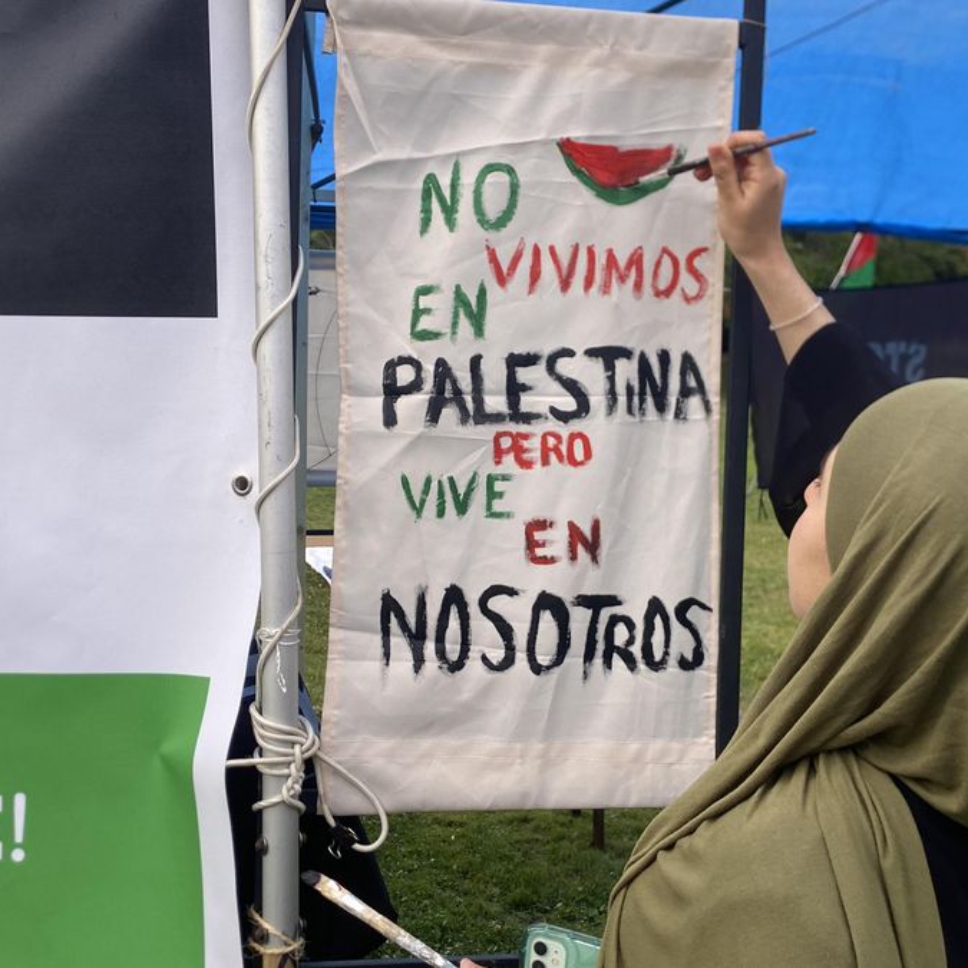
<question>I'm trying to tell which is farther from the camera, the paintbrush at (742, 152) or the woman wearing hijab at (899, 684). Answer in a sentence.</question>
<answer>The paintbrush lies farther out.</answer>
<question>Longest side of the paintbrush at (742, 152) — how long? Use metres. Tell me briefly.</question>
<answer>About 0.20 meters, I think.</answer>
